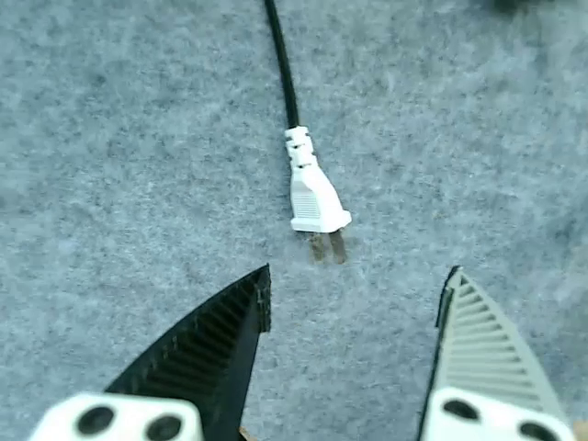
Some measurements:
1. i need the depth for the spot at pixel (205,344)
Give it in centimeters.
9.8 cm
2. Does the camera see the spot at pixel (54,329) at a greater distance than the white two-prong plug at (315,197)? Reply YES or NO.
YES
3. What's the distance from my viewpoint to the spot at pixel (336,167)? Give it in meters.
0.169 m
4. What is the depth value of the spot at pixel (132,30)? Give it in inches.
5.8 in
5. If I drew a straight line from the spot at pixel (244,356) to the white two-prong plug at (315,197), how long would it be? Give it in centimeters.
7.5 cm
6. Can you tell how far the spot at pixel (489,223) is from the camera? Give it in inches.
7.1 in
